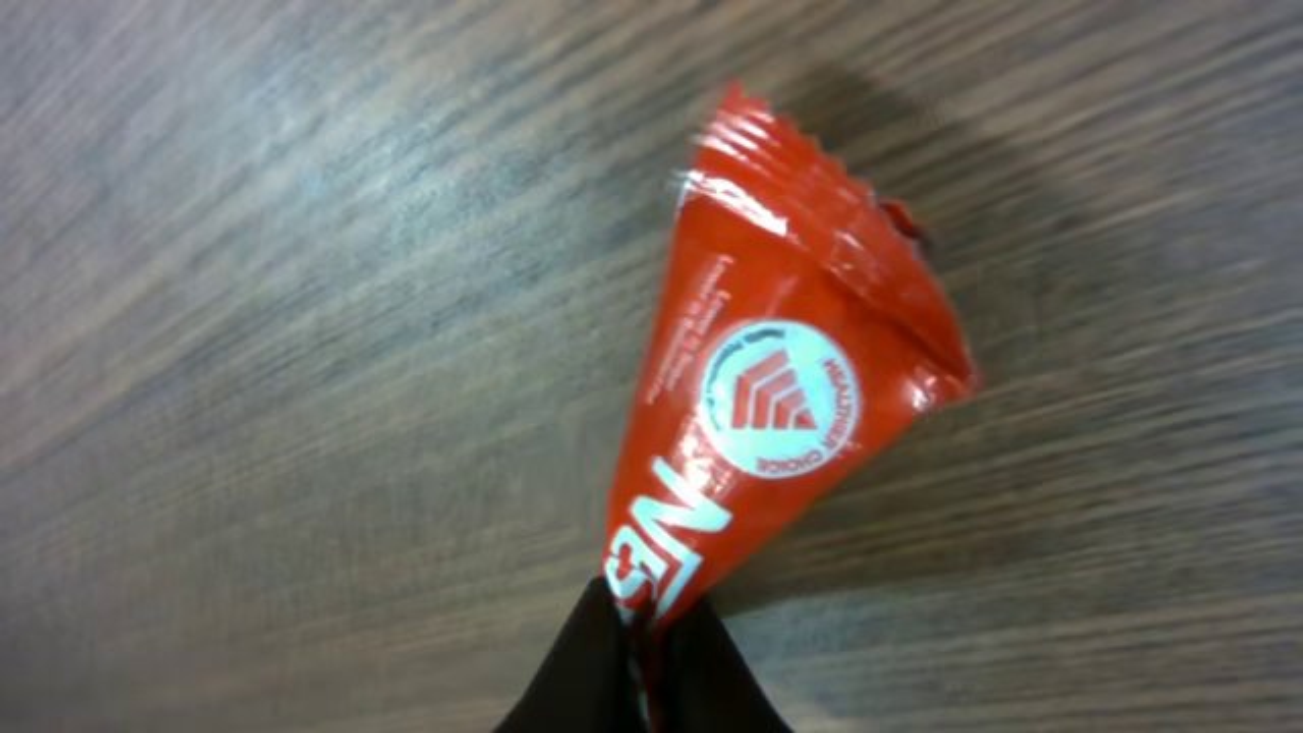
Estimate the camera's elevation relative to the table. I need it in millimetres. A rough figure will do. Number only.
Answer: 75
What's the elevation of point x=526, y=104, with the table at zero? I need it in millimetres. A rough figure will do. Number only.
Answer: 0
